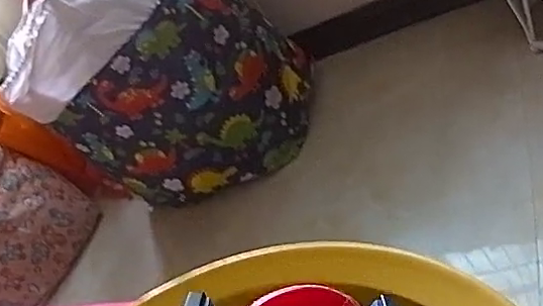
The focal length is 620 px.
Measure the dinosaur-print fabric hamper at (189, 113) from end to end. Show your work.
Actual size ≈ 49.8 cm
Edges: (138, 196), (255, 8)
Size in pixels = sqrt((255 - 138)^2 + (196 - 8)^2) = 221 px
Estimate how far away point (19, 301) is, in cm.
143.7
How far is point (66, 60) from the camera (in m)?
1.121
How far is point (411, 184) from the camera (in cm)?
108.6
